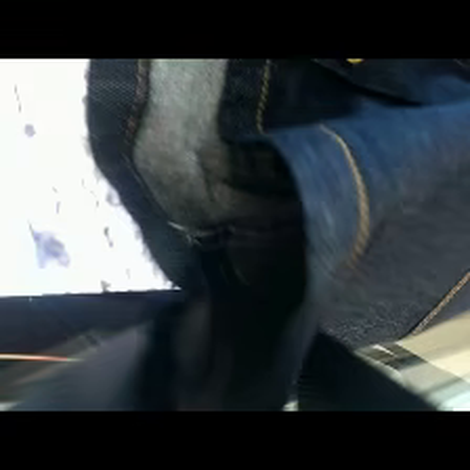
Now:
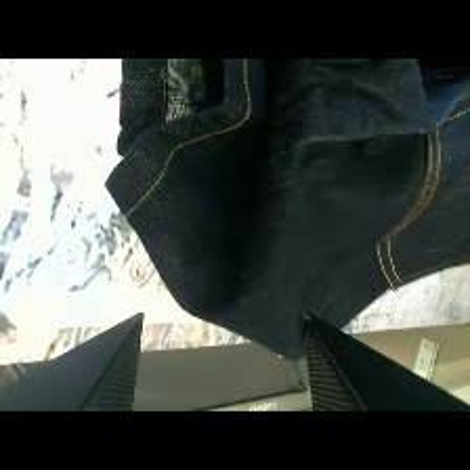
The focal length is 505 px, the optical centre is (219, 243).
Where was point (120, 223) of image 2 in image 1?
moved
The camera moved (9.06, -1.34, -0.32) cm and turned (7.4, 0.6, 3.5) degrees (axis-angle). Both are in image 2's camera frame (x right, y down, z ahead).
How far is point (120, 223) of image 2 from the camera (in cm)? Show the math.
In image 1: it moved, so can't triangulate
Estimated depth ≈ 19.3 cm
